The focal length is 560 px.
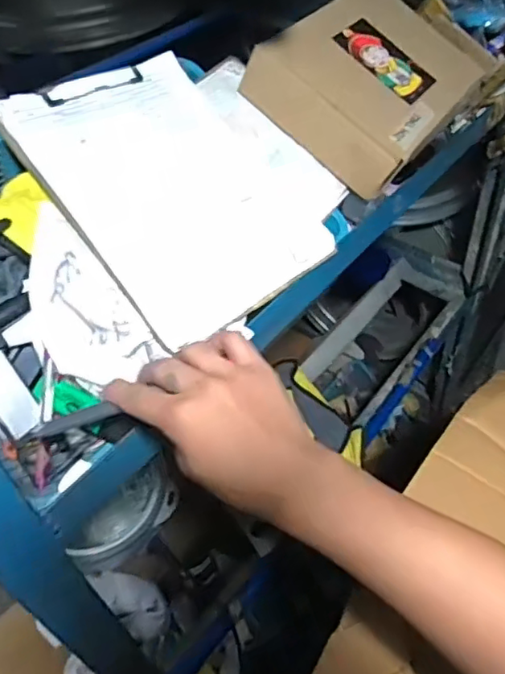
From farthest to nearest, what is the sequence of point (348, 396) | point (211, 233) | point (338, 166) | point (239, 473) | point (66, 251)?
point (348, 396)
point (338, 166)
point (211, 233)
point (66, 251)
point (239, 473)

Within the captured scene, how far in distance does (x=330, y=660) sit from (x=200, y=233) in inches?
15.59

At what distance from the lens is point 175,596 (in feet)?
4.48

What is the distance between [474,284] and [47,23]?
110.0 centimetres

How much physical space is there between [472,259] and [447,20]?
2.196ft

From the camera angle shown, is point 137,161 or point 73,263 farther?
point 137,161

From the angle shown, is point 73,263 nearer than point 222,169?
Yes

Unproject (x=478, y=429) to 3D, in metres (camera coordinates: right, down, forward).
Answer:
(0.243, 0.097, 0.617)

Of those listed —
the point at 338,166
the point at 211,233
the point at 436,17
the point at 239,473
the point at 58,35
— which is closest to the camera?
the point at 239,473

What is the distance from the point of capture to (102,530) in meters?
0.92

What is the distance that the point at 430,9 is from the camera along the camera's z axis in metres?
0.74

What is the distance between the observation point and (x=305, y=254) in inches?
22.39

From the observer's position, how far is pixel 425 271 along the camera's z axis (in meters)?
1.40

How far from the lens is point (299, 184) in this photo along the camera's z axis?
62.2cm

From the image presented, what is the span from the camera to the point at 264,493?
0.38m

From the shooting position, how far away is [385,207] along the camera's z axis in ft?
2.17

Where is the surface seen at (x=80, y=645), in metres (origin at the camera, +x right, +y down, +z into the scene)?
(-0.153, 0.272, 0.556)

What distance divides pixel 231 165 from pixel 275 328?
0.18 m

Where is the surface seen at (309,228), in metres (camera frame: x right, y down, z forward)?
(0.062, -0.117, 0.591)

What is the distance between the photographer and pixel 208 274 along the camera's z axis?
539 mm

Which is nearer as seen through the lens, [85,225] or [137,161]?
[85,225]

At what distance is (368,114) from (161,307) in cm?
31.9

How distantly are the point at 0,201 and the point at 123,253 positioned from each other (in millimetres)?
114
